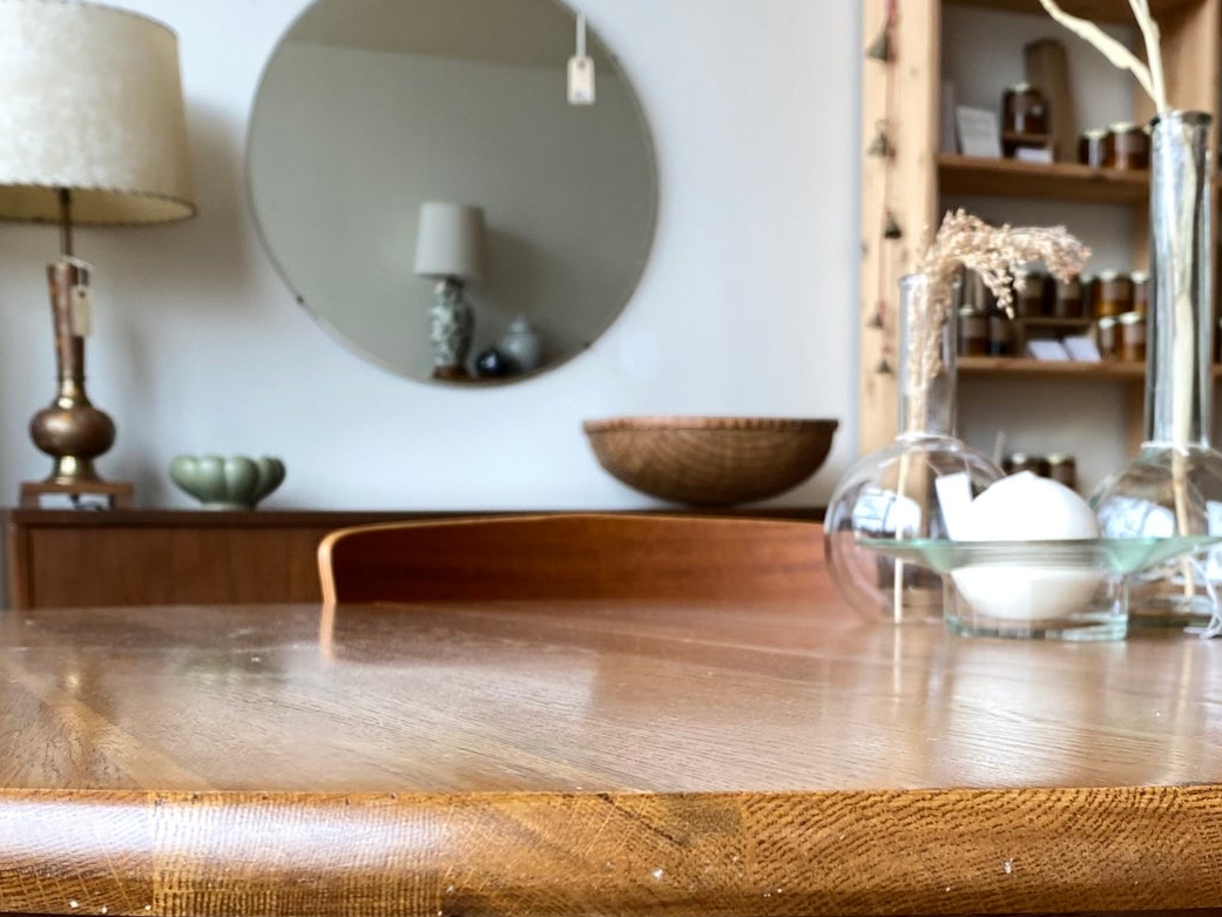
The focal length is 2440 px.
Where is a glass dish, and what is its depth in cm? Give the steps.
Position in the image: (1053, 582)
Edge pixels: (863, 543), (1207, 579)
Apparent size = √((1207 - 863)² + (579 - 543)²) = 346 px
True size ≈ 20.8 cm
Depth = focal length · true size / apparent size = 2440 · 20.8 / 346 = 146.7 cm
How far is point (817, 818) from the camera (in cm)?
98.8
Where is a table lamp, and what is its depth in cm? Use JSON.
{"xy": [55, 164], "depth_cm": 291.8}
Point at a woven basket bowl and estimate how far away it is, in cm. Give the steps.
Position in the image: (709, 456)
Edge pixels: (592, 450), (824, 456)
Apparent size = √((824 - 592)² + (456 - 450)²) = 232 px
True size ≈ 31.7 cm
Depth = focal length · true size / apparent size = 2440 · 31.7 / 232 = 333.4 cm
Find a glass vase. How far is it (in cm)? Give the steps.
Position in the image: (1181, 416)
Edge pixels: (1173, 113), (1200, 624)
Apparent size = √((1200 - 1173)² + (624 - 113)²) = 512 px
True size ≈ 32.6 cm
Depth = focal length · true size / apparent size = 2440 · 32.6 / 512 = 155.4 cm
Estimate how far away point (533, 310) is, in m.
3.59
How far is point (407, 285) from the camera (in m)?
3.50
